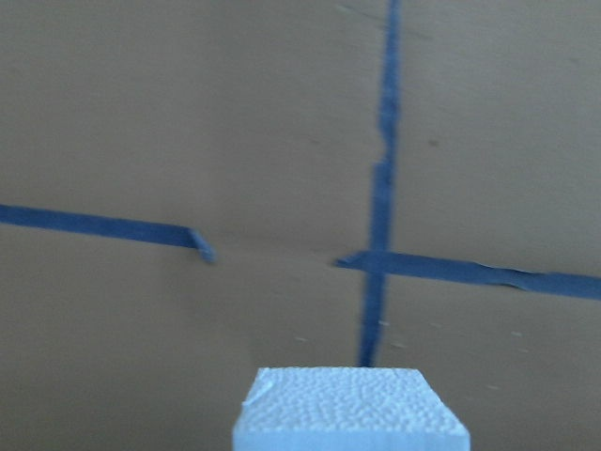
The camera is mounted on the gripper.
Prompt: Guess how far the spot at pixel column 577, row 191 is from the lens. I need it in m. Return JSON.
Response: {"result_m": 0.194}

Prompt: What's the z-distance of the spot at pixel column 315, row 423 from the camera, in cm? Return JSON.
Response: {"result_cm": 7.9}

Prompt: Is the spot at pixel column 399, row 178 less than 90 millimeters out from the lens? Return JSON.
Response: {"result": false}

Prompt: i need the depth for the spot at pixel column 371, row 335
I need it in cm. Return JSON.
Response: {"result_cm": 20.1}

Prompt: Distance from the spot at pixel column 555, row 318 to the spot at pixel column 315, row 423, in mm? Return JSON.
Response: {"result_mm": 158}

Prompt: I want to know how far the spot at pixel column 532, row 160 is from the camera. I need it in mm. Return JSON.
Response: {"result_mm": 197}

